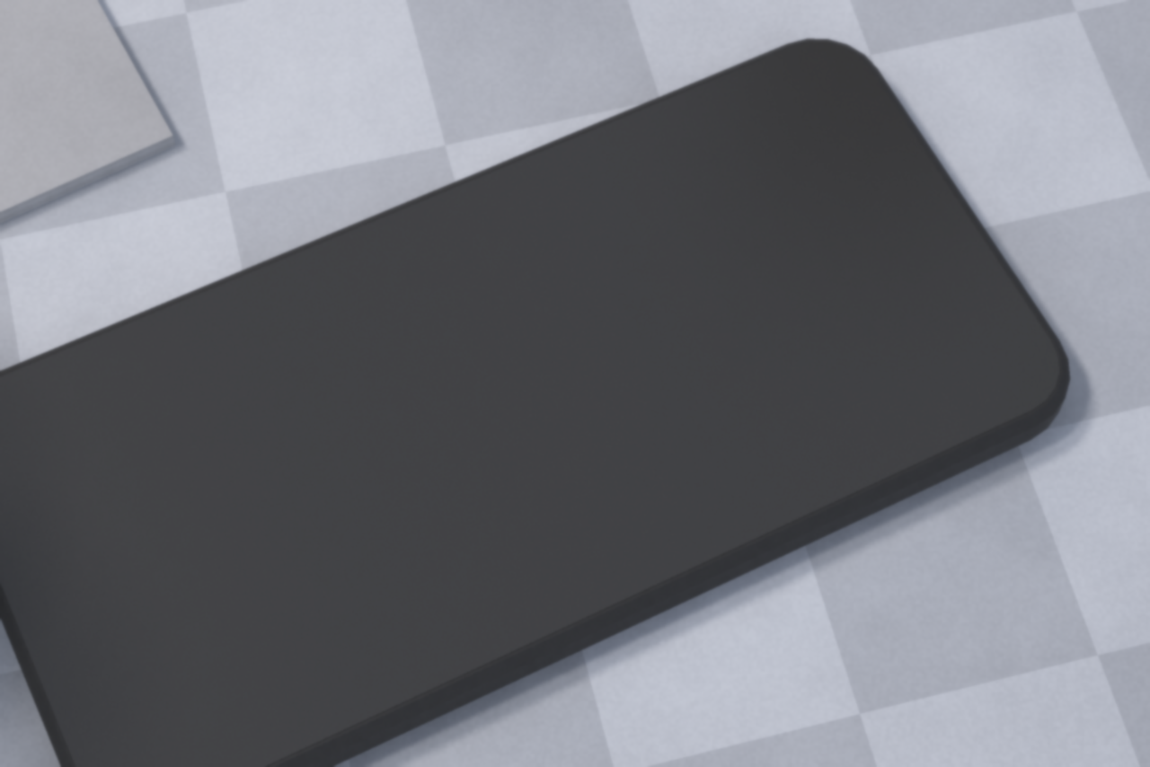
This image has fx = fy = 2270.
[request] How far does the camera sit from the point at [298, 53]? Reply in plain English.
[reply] It's about 37 centimeters away.
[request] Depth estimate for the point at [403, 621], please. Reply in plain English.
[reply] About 32 centimeters.
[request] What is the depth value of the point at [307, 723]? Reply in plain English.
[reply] 31 centimeters.
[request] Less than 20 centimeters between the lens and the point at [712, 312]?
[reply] No.
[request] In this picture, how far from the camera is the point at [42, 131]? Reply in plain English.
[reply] I'd say 36 centimeters.
